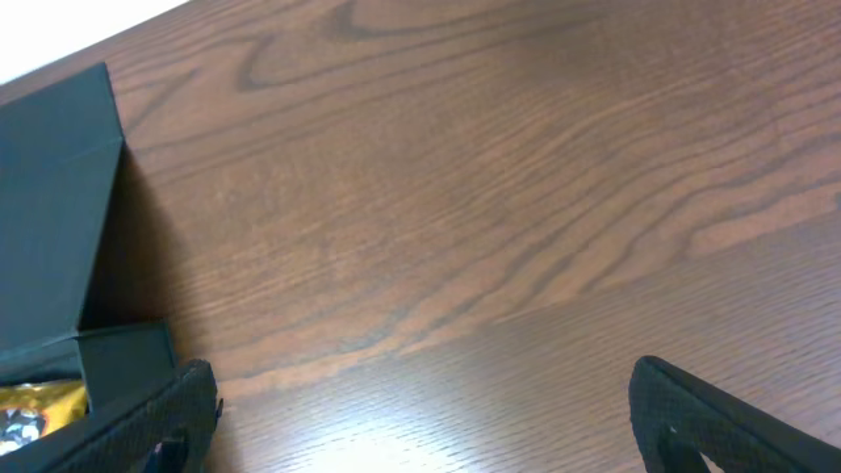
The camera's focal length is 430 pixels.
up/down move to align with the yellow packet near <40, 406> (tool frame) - down by 19.1 centimeters
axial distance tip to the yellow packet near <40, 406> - 17.3 centimeters
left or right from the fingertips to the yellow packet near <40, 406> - left
